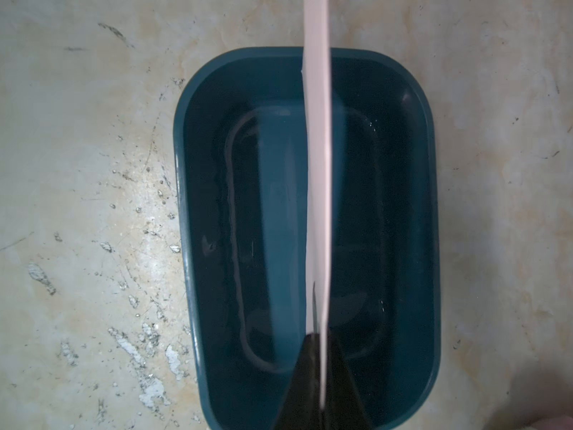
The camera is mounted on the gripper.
camera range to the point at (406, 262) ... 19.0 centimetres.
range to the point at (218, 391) ... 16.7 centimetres.
camera distance the point at (548, 407) minus the point at (33, 101) ... 5.1 centimetres.
